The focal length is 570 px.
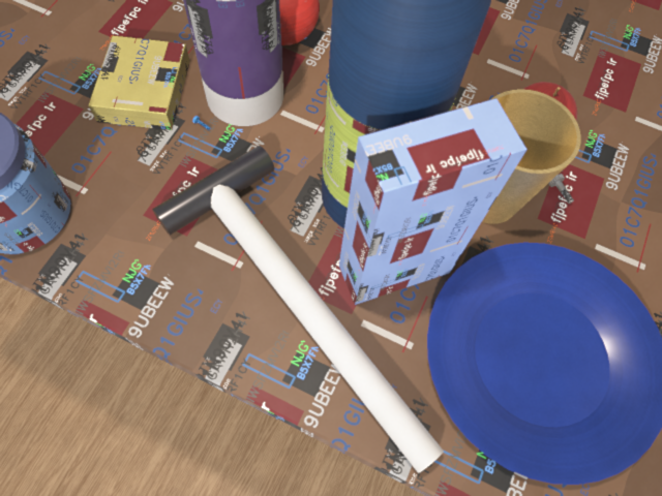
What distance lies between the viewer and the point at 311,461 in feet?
4.03

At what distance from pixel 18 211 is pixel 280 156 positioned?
0.23 meters

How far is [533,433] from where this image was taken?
1.435ft

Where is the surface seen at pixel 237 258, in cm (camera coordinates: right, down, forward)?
(-8.1, 0.9, 49.4)

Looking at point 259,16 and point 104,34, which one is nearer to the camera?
point 259,16

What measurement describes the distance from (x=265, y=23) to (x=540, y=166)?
10.13 inches

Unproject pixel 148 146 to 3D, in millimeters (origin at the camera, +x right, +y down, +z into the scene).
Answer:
(-172, -96, 537)

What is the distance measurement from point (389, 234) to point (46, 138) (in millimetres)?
361

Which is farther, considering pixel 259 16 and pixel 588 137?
pixel 588 137

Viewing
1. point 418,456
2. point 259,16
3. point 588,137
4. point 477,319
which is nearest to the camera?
point 418,456

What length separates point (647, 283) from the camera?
1.647ft

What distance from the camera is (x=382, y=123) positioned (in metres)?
0.36

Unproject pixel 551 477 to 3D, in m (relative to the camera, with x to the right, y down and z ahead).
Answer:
(0.161, 0.168, 0.416)

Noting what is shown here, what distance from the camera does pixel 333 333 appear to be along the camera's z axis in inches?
17.49

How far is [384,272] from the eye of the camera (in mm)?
431

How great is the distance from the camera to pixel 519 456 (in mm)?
424

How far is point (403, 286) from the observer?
0.48 meters

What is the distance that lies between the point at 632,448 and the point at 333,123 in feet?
1.08

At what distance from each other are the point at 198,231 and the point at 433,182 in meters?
0.25

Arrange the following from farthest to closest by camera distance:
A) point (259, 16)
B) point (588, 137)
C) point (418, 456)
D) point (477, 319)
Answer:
1. point (588, 137)
2. point (477, 319)
3. point (259, 16)
4. point (418, 456)

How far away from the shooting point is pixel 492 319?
0.48 metres

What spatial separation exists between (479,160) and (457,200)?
4.2cm

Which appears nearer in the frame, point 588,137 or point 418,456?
point 418,456
